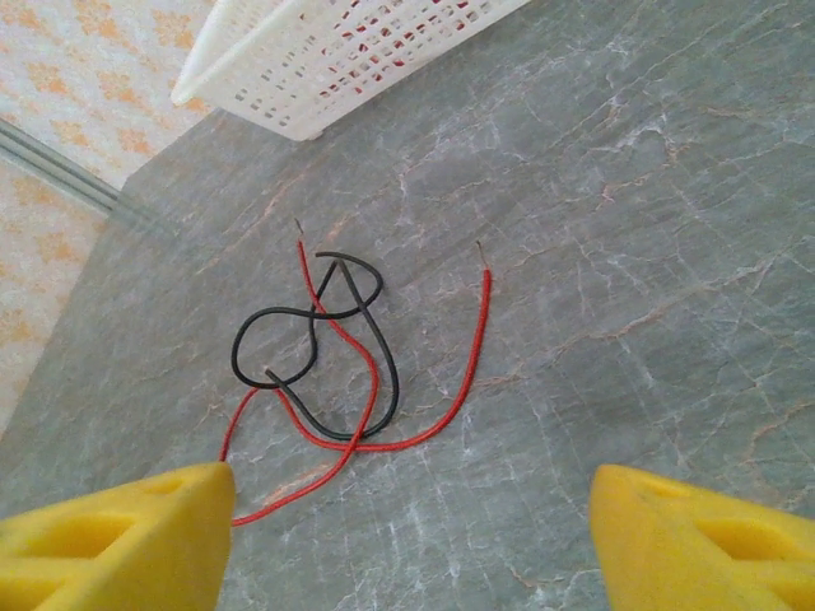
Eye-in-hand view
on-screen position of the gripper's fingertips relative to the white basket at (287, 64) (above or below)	below
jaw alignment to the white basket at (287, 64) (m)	left 0.090, up 0.070
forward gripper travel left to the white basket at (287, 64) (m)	0.322
